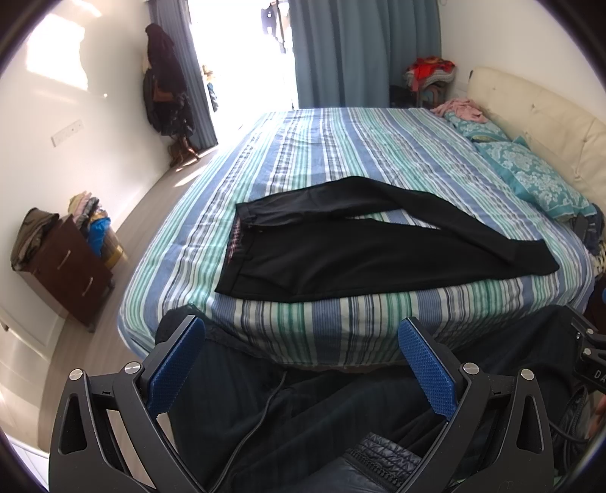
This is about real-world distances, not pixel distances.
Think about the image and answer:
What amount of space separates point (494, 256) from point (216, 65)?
142.21 inches

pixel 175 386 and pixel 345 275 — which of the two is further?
pixel 345 275

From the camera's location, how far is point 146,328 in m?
0.457

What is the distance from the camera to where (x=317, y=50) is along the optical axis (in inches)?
69.73

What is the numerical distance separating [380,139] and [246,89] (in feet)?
8.539

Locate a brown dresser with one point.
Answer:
[68,266]

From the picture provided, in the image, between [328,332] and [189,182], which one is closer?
[328,332]

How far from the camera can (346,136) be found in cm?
109.3

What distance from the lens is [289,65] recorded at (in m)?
1.995

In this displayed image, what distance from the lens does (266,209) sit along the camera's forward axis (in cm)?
65.4

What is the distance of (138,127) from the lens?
1.686 m

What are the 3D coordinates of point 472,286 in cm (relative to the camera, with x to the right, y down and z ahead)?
(37.2, 7.6, 40.1)

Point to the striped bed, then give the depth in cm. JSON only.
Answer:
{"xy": [341, 152], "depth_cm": 93.7}

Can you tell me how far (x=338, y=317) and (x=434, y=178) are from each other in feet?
2.272

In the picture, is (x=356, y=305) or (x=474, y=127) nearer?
(x=356, y=305)

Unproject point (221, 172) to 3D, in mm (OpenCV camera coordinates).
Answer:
(-330, -333, 912)

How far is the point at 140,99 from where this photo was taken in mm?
1594

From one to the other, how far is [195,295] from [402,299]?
0.427m

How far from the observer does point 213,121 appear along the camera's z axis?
2440 mm
